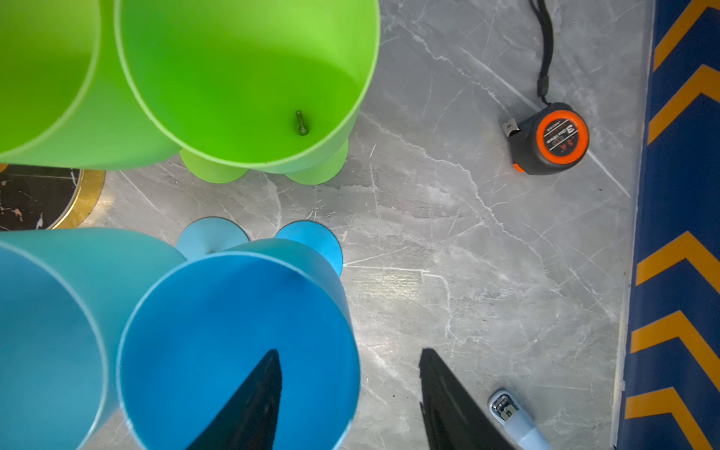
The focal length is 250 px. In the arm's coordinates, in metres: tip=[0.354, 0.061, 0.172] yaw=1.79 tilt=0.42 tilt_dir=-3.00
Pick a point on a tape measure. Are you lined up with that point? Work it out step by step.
Tape measure: at (553, 138)
Spot straight below the gripper: (343, 263)
Error right in the picture: about 0.185 m
Error up in the picture: about 0.109 m
Picture right, in the arm's axes = (cos(yaw), sin(yaw)) = (cos(1.79), sin(1.79)) = (-0.217, 0.976)
Picture up, in the arm's axes = (-sin(yaw), cos(yaw)) = (-0.976, -0.217)
Move = error right * picture right + error up * picture up = 0.185 * (-0.217, 0.976) + 0.109 * (-0.976, -0.217) = (-0.147, 0.157) m
New position = tip + move = (0.354, 0.061) + (-0.147, 0.157) = (0.207, 0.218) m
Length of the move = sqrt((-0.147)^2 + 0.157^2) = 0.215 m
Lined up (within 0.02 m)? 0.215 >= 0.02, so no
